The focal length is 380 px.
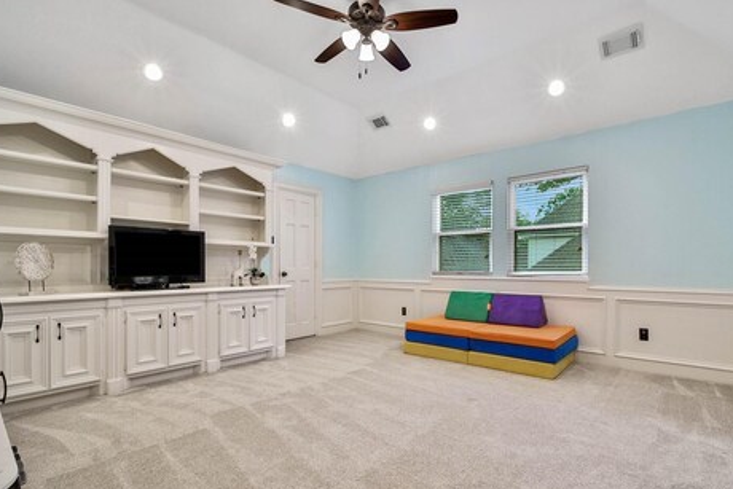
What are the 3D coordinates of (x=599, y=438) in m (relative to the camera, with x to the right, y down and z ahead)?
(1.55, 1.29, 2.35)

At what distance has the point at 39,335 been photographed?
310cm

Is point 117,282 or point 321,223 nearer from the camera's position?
point 117,282

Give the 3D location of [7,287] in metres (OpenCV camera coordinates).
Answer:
(-3.07, 0.39, 3.43)

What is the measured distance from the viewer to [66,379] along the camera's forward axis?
3171 millimetres

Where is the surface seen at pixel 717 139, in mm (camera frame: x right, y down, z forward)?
(3372, -989, 3578)

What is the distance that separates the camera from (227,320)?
4199mm

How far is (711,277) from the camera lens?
138 inches

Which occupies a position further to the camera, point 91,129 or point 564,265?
point 564,265

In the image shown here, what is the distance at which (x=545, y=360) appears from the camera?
11.9 feet

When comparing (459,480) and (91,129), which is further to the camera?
(91,129)

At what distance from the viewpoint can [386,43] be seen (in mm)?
3010

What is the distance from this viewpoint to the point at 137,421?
2781 mm

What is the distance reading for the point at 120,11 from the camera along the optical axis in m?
3.46

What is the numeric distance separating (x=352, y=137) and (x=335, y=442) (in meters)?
4.56

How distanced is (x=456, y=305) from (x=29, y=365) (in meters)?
4.23

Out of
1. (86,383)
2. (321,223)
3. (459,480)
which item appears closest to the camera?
(459,480)

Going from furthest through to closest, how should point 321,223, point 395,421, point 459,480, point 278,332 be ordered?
point 321,223 > point 278,332 > point 395,421 > point 459,480

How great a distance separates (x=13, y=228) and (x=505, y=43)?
4.59m

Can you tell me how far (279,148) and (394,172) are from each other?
5.98 ft

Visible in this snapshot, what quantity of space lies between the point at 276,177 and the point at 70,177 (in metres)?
2.40

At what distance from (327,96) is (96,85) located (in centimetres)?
241

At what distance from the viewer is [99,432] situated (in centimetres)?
260
